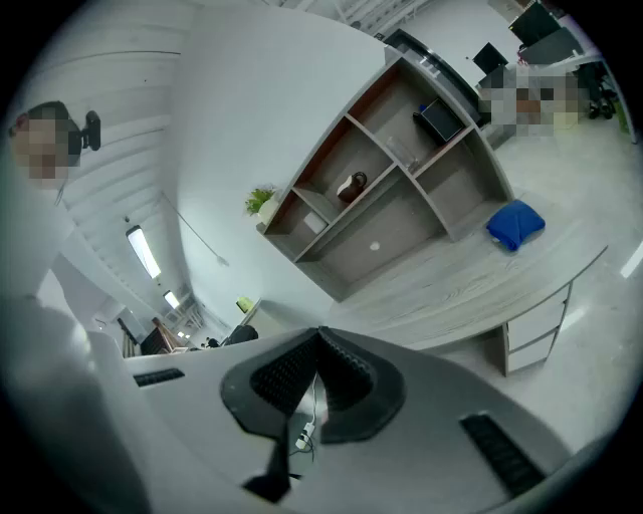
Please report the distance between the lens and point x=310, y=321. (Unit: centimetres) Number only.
147

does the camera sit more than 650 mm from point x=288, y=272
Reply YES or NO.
YES

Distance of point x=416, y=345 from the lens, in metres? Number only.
0.31

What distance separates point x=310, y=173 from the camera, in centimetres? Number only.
59

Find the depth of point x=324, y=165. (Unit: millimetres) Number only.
585

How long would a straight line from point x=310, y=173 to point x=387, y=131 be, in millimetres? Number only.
337

